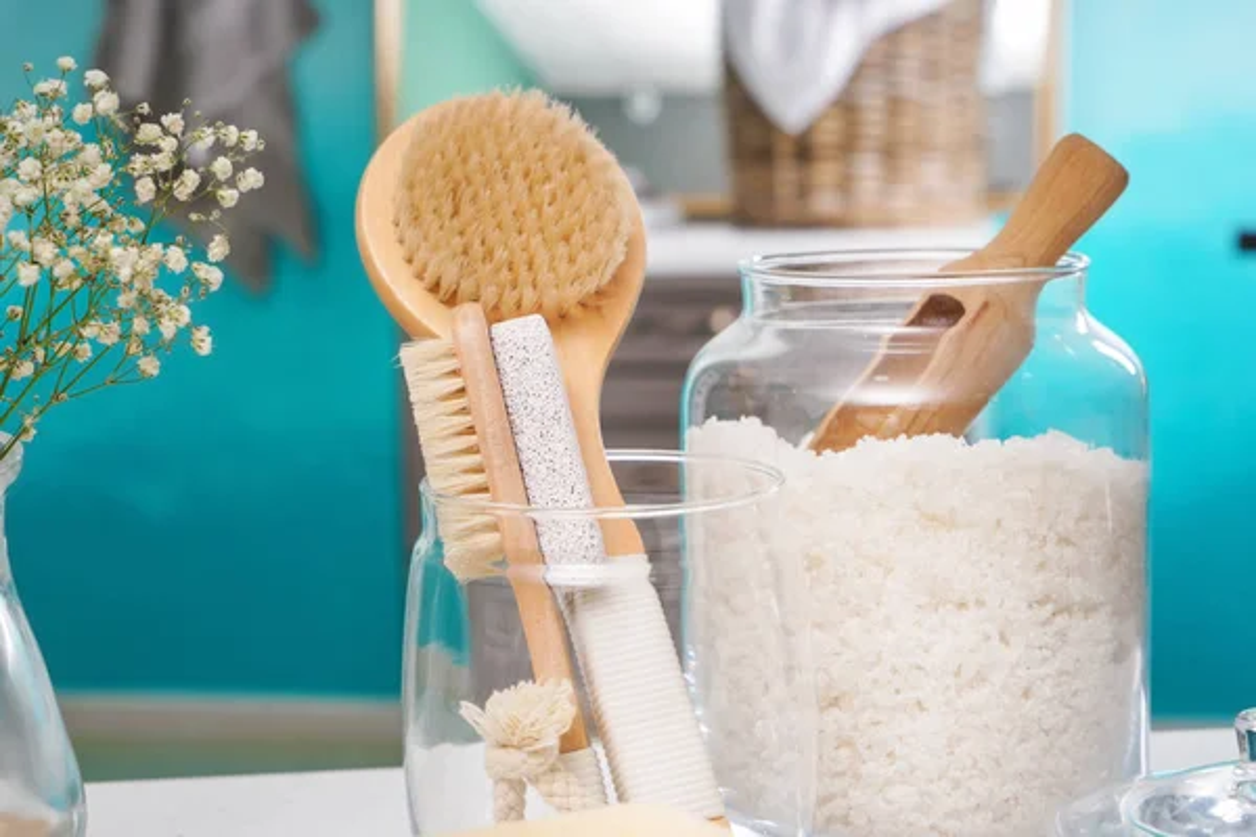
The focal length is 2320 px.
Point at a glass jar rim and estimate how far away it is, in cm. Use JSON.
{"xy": [633, 507], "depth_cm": 68.9}
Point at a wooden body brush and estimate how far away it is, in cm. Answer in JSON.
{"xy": [547, 262], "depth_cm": 76.7}
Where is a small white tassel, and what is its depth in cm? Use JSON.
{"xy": [528, 748], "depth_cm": 68.6}
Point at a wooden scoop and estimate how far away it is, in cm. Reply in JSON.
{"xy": [978, 310], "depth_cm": 82.9}
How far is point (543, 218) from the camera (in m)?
0.772
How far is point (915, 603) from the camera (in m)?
0.803
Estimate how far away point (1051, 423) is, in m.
0.840
